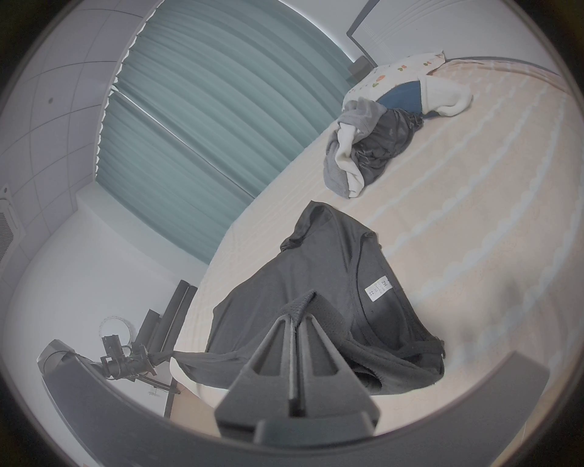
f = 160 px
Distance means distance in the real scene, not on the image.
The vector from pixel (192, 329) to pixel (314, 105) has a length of 75.2 inches.
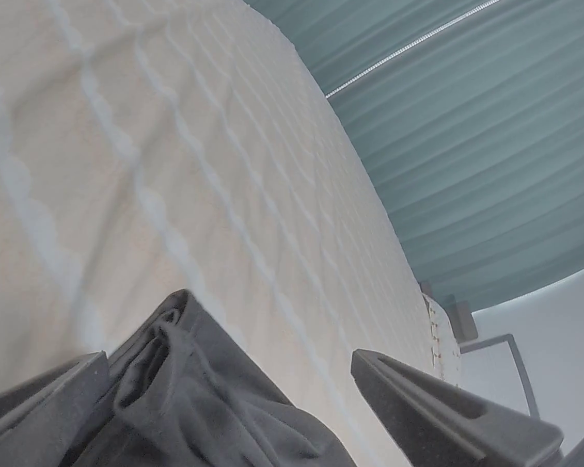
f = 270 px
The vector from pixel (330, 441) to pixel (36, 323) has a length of 10.7 inches.
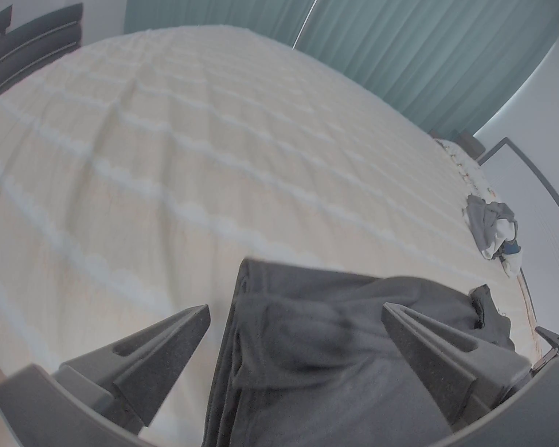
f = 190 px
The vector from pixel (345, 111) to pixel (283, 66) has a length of 10.0 inches.
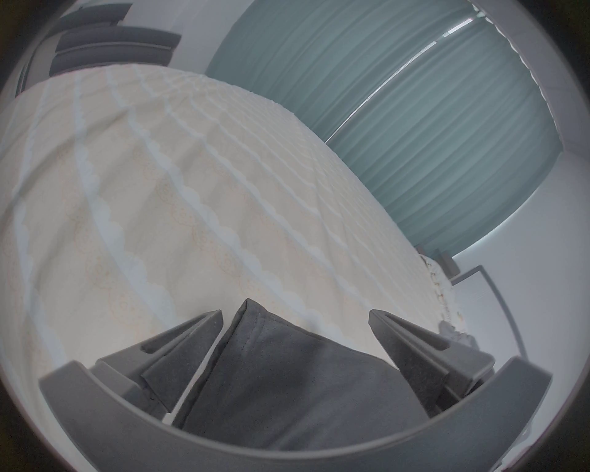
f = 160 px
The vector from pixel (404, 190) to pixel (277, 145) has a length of 51.4 inches.
